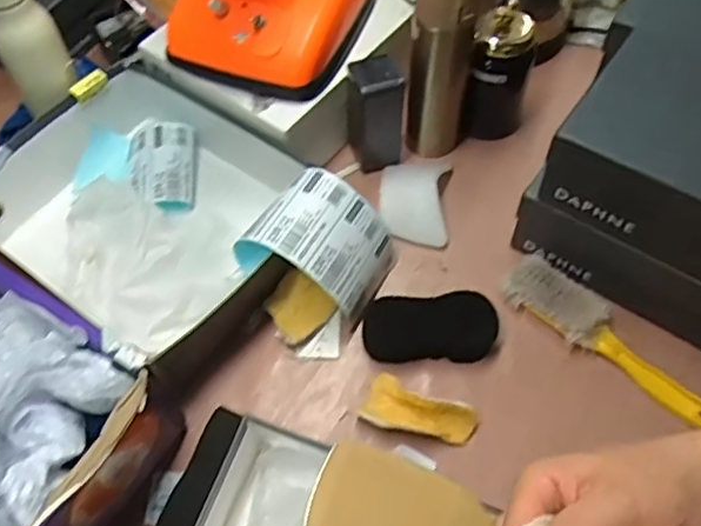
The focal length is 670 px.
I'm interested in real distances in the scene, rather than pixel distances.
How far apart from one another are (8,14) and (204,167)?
25.5 centimetres

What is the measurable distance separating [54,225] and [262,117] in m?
0.273

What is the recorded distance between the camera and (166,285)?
0.652 metres

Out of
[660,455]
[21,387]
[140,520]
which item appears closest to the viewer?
[660,455]

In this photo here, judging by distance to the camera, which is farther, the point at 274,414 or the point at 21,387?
the point at 274,414

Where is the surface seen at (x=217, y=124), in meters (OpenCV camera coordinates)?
(-0.149, -0.155, 0.733)

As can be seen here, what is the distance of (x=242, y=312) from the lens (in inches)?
26.37

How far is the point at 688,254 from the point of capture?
0.574 metres

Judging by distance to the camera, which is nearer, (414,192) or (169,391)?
(169,391)

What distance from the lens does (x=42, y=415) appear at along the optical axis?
504mm

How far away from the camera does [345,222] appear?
2.112 feet

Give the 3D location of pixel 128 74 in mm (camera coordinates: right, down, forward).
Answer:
(-255, -216, 749)

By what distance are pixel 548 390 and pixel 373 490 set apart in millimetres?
424

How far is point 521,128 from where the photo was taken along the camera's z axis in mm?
821

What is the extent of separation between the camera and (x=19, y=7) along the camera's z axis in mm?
650

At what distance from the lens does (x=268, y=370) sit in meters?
0.661

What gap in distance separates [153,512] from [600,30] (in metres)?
0.776

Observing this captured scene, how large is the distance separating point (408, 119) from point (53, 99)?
397 millimetres

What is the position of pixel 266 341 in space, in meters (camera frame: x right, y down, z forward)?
(-0.085, 0.079, 0.671)

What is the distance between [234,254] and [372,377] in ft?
0.607

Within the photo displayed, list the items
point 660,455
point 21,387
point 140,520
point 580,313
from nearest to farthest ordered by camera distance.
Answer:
1. point 660,455
2. point 21,387
3. point 140,520
4. point 580,313

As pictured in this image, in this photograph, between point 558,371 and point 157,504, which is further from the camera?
point 558,371

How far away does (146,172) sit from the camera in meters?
0.738
